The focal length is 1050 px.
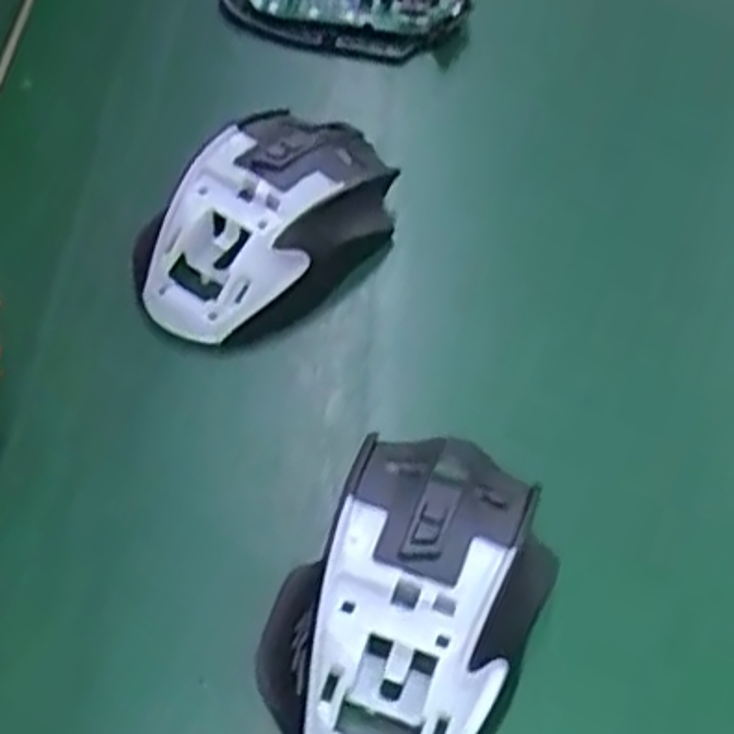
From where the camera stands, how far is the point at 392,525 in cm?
31.4

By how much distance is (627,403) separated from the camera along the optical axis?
820 mm

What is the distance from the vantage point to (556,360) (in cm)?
83.4

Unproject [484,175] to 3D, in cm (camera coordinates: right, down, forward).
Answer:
(8.3, -13.6, 75.4)

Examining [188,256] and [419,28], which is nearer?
[188,256]

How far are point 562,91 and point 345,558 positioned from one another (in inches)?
15.26

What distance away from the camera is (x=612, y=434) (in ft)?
2.813

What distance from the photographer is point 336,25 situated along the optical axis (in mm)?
491

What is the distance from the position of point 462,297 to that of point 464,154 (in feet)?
0.468

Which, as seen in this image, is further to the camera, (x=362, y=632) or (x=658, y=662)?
(x=658, y=662)

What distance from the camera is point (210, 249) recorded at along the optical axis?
38.9cm

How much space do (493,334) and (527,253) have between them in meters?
0.102

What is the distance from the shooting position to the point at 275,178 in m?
0.387

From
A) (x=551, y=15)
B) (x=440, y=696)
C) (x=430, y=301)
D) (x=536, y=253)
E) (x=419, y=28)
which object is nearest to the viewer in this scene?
(x=440, y=696)

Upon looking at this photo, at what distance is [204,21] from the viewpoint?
0.499 metres

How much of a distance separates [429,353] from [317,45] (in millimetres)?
467

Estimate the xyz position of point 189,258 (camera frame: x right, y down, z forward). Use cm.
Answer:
(-6.6, -4.0, 39.1)

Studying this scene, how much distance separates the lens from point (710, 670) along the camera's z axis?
2.542ft

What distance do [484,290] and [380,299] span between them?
5.04 inches

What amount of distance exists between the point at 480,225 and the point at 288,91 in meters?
0.341

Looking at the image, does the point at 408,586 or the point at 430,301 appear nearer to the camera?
the point at 408,586

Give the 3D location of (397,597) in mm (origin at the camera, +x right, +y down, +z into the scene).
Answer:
(9, 67, 303)

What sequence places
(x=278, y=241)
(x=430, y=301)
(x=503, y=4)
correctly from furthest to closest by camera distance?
(x=430, y=301)
(x=503, y=4)
(x=278, y=241)
